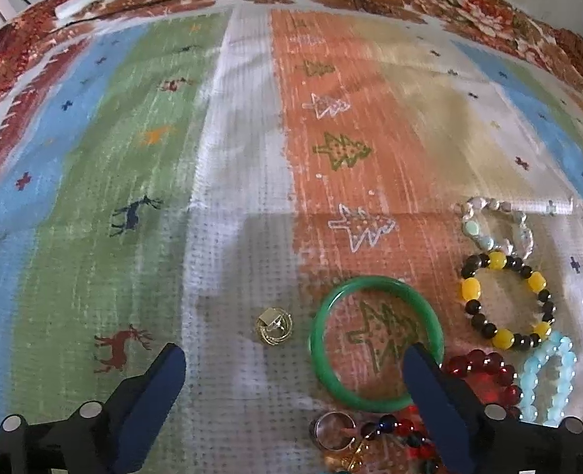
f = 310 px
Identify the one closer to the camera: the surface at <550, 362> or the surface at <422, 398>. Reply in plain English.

The surface at <422, 398>.

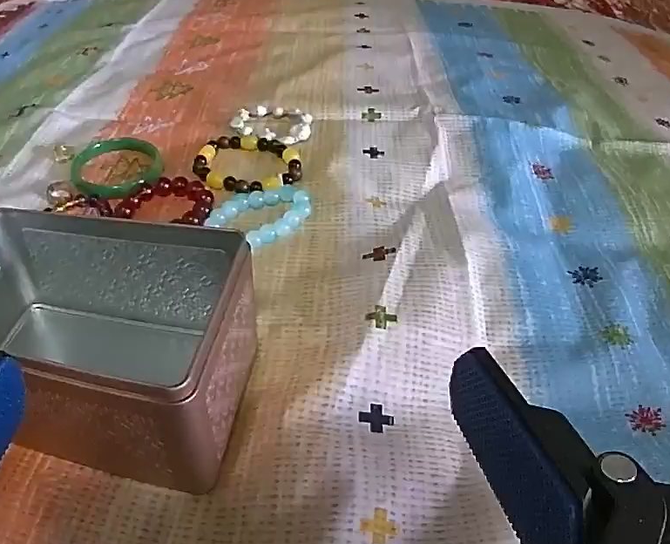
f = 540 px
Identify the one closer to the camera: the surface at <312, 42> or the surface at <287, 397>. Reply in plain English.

The surface at <287, 397>.

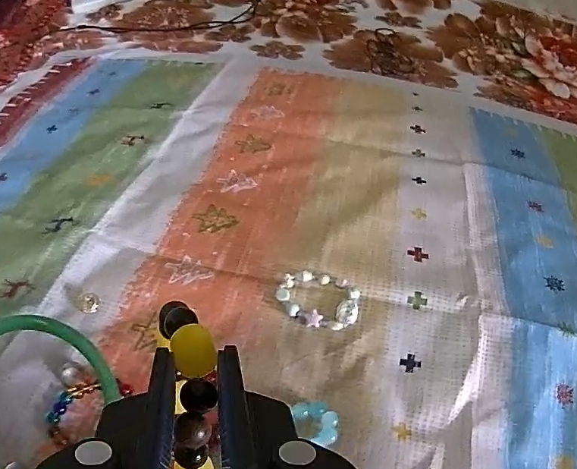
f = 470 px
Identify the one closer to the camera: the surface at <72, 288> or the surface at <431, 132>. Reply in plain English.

The surface at <72, 288>.

